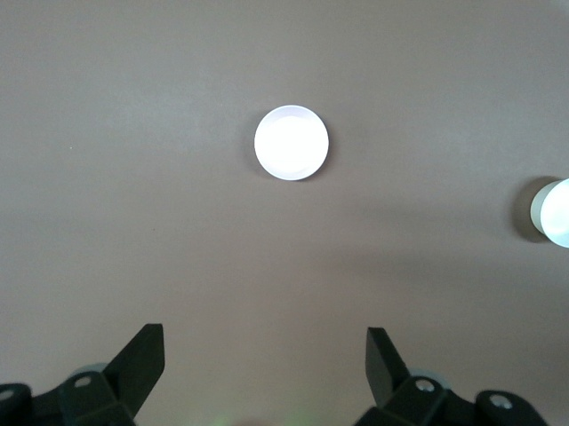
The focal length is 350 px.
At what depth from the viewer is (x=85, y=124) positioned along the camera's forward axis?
608 millimetres

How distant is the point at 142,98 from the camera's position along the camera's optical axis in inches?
23.49

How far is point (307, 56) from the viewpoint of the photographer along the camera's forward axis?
57.4 cm

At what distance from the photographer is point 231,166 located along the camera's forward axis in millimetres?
610

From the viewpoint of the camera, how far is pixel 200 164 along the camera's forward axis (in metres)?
0.611

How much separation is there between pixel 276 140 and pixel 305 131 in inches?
2.01

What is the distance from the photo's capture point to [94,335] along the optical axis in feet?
2.215

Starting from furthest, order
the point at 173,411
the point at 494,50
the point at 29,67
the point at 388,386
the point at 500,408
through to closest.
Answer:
the point at 173,411 → the point at 29,67 → the point at 494,50 → the point at 388,386 → the point at 500,408

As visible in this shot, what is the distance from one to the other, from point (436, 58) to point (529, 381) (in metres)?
0.616

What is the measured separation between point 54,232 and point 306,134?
0.503 m

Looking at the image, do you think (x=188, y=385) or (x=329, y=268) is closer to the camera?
(x=329, y=268)

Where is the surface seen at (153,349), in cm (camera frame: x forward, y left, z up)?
(14.0, 5.5, -5.4)

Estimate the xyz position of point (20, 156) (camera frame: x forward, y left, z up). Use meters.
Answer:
(0.622, 0.487, 0.110)

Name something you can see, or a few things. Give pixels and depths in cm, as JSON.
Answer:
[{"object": "white bowl", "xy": [553, 211], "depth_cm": 56.9}]

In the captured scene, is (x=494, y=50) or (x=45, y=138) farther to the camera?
(x=45, y=138)

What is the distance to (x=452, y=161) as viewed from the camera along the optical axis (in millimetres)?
590

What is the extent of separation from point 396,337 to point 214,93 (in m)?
0.553

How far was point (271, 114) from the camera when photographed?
556 millimetres
